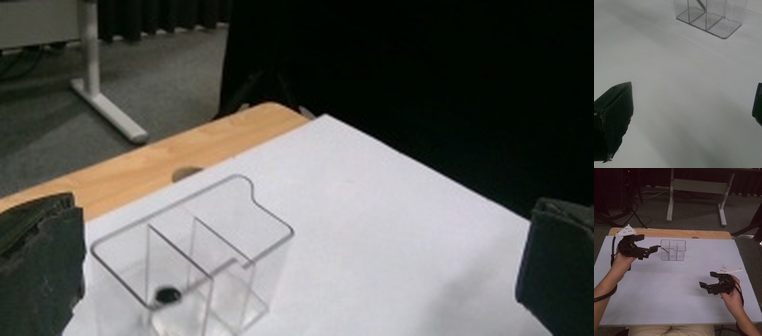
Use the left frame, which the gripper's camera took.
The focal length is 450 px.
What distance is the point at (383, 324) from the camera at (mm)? The point at (383, 324) appears at a camera distance of 380 millimetres.
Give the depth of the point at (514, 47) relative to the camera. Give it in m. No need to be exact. The range from the camera to the point at (514, 47) is 0.93 metres.
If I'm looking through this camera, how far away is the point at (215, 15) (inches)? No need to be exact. Along the camera's viewing axis, the point at (215, 15) is 107 inches out.
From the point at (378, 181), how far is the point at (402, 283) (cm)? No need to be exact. Taking depth into account, the point at (378, 181) and the point at (402, 283) are 17 centimetres apart.
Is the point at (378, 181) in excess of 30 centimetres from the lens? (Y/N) Y
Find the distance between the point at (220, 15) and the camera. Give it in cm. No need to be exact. From the viewpoint of this photo, the point at (220, 15) is 279 centimetres away.
